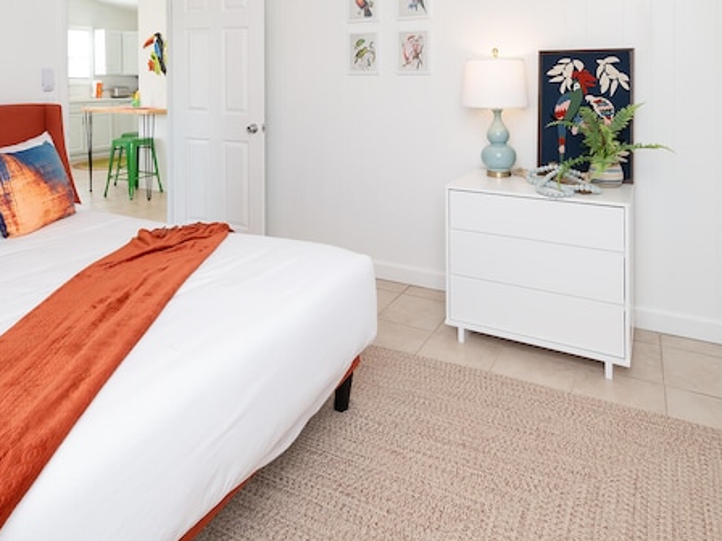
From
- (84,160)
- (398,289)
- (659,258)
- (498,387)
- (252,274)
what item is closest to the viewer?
(252,274)

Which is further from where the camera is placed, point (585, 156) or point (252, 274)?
point (585, 156)

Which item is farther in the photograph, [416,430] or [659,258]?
[659,258]

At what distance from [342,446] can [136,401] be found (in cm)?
109

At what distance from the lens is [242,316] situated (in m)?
1.64

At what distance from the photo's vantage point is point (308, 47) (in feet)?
13.4

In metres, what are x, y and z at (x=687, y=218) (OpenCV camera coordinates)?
(1.61, -0.26, 3.15)

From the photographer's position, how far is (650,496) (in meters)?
1.97

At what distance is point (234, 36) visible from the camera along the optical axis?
13.6 ft

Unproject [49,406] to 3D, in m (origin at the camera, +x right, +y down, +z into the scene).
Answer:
(-0.59, 0.26, 1.15)

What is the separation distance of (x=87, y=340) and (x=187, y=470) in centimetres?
42

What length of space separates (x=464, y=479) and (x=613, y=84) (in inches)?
84.6

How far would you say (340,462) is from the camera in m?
2.09

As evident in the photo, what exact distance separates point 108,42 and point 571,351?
9.41 m

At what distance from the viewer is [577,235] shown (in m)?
2.77

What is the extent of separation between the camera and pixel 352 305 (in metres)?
2.09

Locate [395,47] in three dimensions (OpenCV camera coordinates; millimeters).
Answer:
(210, -1381, 3798)

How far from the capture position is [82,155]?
9.33m

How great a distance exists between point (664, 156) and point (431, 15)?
153cm

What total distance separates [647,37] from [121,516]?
3124mm

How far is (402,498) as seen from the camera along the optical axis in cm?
192

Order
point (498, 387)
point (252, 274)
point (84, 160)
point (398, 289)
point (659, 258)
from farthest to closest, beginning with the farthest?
point (84, 160) > point (398, 289) > point (659, 258) > point (498, 387) > point (252, 274)

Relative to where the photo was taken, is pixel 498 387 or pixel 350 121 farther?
pixel 350 121
